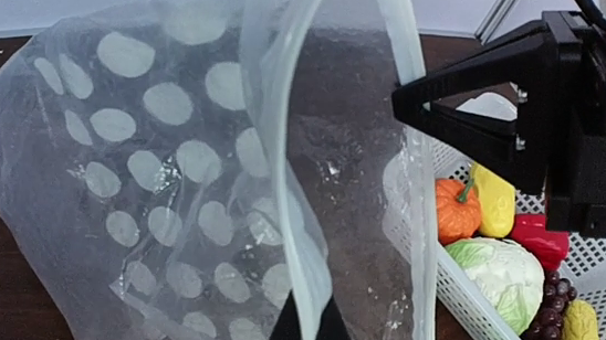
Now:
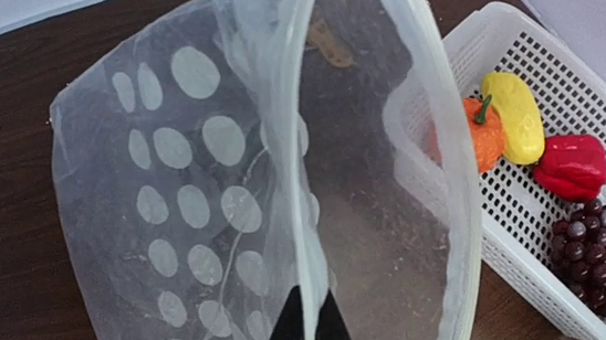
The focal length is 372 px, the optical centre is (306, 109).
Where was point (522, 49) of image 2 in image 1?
hidden
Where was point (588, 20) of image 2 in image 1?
hidden
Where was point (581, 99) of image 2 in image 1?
hidden
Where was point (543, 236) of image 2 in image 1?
hidden
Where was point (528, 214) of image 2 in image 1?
hidden
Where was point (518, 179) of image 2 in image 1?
hidden
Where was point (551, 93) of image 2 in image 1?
hidden
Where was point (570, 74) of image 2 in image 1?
hidden
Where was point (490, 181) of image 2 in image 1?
hidden
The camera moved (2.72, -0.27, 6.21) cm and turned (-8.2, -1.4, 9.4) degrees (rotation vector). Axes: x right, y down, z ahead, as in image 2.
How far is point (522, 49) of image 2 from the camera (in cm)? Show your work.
Same point in image 1: hidden, so can't triangulate
Depth ≈ 38.9 cm
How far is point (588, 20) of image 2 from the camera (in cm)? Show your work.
Same point in image 1: hidden, so can't triangulate
Depth ≈ 50.7 cm
